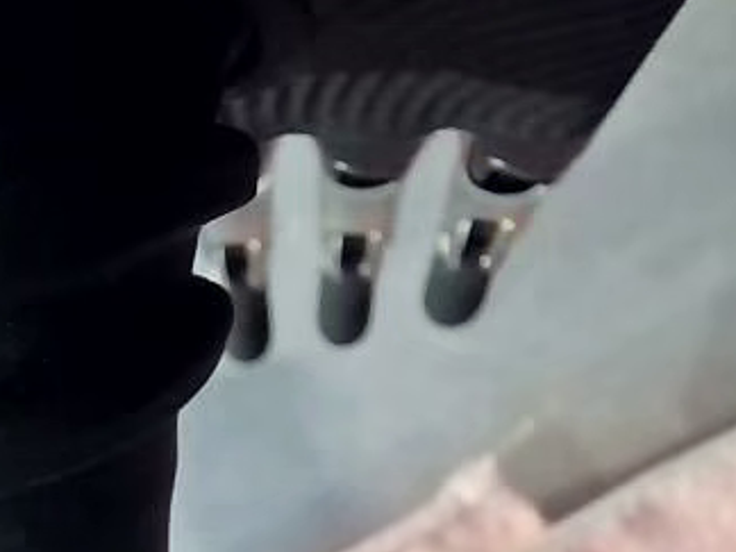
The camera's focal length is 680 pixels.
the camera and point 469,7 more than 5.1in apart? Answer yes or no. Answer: no
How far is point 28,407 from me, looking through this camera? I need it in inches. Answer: 2.0in
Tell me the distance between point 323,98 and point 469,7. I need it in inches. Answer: 0.8in
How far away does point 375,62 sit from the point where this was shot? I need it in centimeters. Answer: 7.9cm
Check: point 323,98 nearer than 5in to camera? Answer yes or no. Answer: yes
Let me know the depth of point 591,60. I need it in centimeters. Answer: 8.3cm
